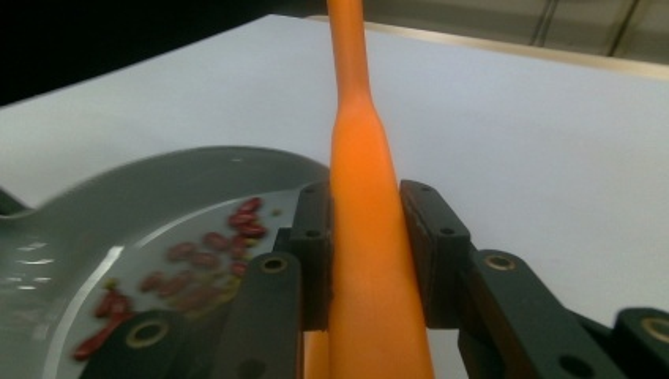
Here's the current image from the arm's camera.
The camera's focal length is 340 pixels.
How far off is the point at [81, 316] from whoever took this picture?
0.155 meters
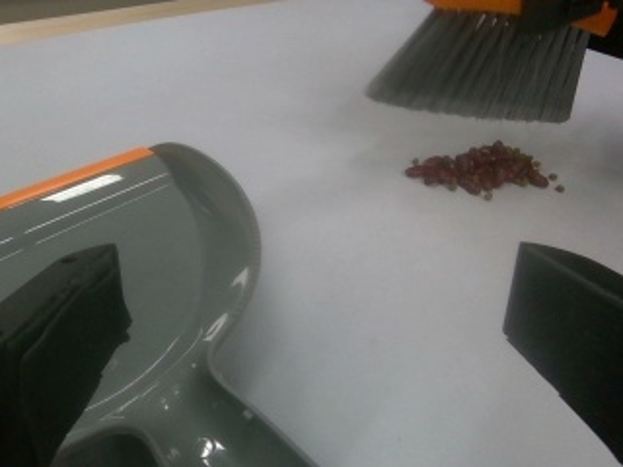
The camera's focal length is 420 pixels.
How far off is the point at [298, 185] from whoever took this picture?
0.249 meters
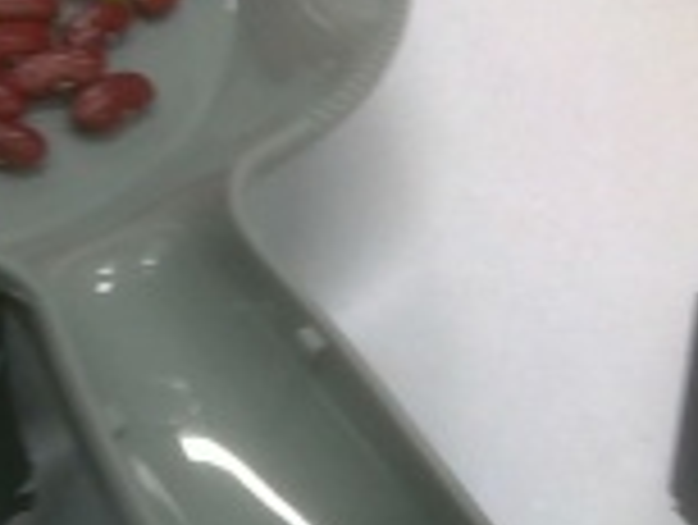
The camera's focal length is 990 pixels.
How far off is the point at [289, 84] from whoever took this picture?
0.165 meters
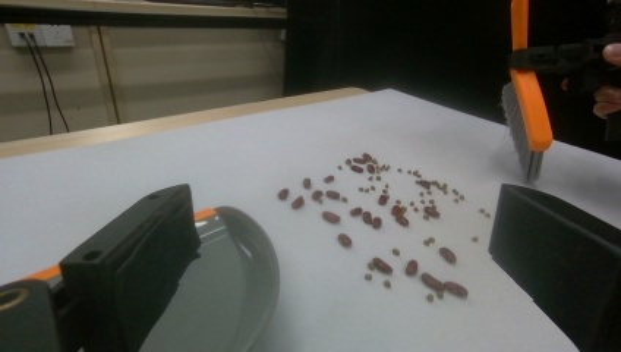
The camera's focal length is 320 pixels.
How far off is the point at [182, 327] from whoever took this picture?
0.184 meters
